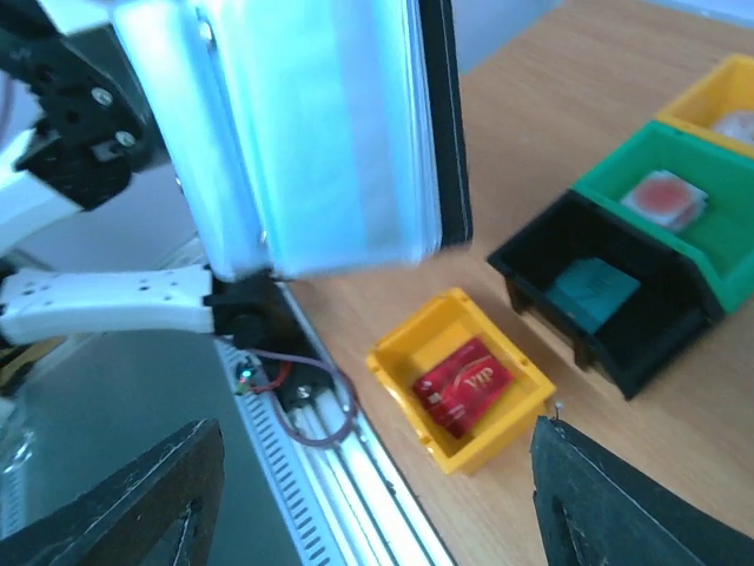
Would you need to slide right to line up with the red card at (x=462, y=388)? yes
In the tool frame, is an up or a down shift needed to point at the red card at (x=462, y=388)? down
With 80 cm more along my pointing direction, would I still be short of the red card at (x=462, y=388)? no
